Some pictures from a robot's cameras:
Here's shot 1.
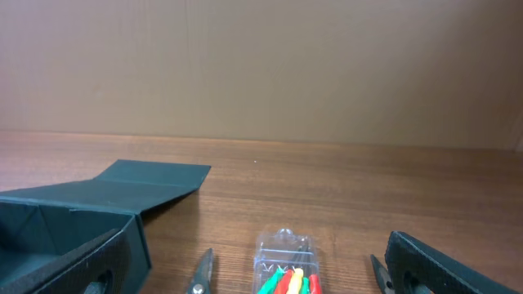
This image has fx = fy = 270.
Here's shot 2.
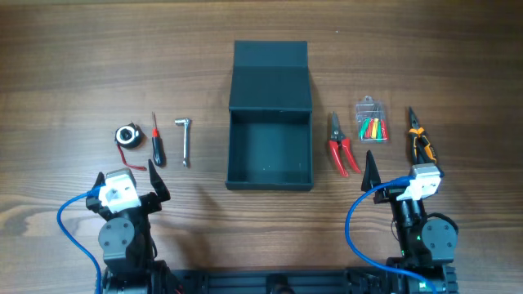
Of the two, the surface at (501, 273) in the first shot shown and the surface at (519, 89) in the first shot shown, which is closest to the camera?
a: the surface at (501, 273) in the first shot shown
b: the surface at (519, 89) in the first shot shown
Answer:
a
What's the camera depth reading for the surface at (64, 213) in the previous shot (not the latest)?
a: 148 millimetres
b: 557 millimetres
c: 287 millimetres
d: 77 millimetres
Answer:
c
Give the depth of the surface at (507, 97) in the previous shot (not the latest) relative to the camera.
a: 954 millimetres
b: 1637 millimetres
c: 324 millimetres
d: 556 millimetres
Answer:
d
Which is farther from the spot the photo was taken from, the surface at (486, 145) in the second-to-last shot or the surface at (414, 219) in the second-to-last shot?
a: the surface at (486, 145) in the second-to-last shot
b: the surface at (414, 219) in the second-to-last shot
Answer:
a
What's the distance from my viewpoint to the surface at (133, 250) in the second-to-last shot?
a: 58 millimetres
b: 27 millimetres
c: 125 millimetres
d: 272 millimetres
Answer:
d
